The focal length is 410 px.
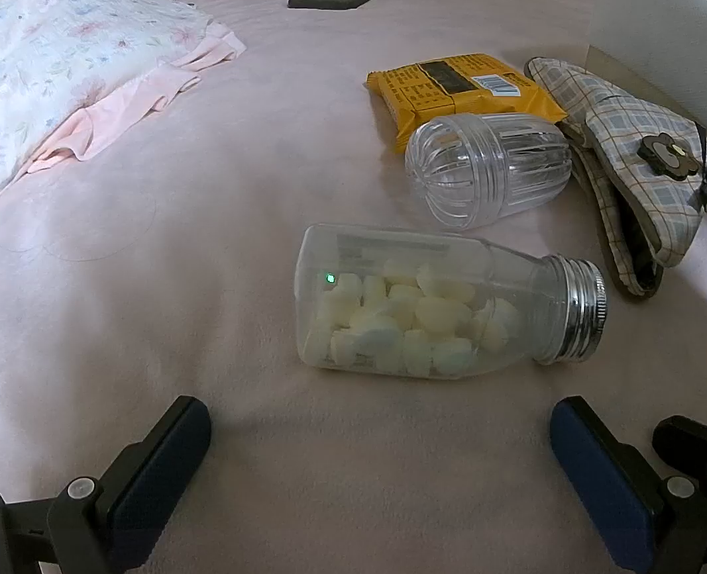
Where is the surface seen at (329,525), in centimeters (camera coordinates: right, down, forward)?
(-0.7, 5.8, 8.7)

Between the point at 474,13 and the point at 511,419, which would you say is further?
the point at 474,13

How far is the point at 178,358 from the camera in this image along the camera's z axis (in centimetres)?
11.7

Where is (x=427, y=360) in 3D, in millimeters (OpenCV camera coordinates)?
(19, 19, 104)

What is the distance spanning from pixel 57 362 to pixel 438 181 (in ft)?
0.481

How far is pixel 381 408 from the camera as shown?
10.6 cm

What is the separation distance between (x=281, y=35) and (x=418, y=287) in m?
0.307

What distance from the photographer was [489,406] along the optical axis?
104 mm

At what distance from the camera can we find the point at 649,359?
0.108 meters

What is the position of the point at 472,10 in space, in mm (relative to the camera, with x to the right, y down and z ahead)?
(119, -289, 341)

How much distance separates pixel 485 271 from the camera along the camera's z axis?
0.314 feet

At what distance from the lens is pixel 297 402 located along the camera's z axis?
0.355 ft

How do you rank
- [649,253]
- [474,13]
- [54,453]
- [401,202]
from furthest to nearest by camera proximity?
[474,13] → [401,202] → [649,253] → [54,453]

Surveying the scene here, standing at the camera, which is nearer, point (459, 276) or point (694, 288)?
point (459, 276)

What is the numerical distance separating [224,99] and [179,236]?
0.121m

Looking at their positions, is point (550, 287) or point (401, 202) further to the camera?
point (401, 202)

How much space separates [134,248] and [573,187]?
18.9 centimetres

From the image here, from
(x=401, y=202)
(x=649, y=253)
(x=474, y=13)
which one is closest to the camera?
(x=649, y=253)

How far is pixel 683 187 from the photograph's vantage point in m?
0.105

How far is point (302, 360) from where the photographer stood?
4.57 inches

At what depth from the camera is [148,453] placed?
3.01 inches

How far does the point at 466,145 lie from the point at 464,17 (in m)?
0.298

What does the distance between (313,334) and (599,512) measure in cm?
8.2
